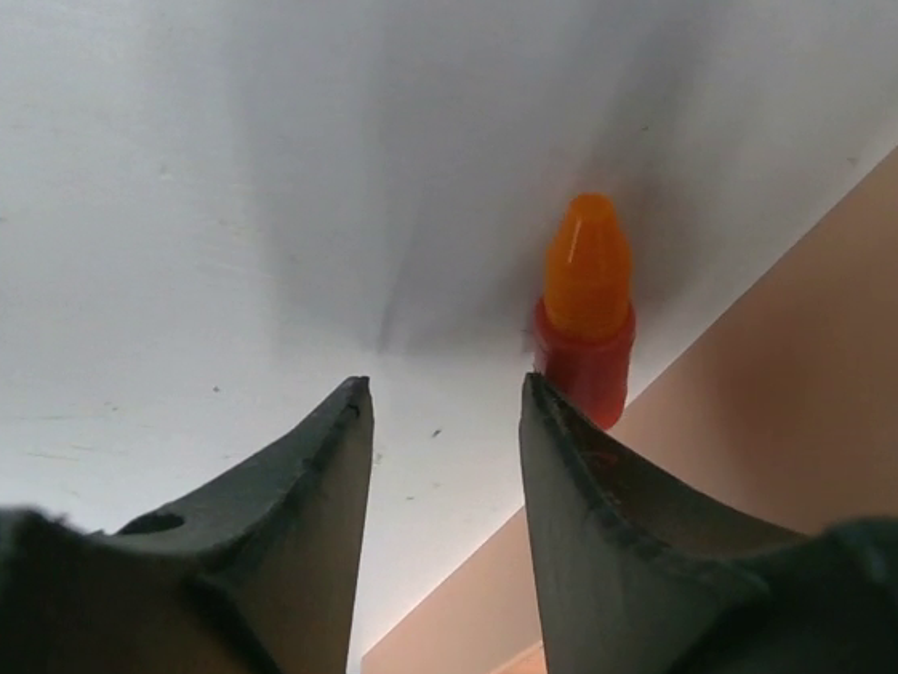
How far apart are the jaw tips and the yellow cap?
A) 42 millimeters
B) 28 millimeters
A
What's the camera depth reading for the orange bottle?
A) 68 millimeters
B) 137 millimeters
B
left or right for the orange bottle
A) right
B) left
A
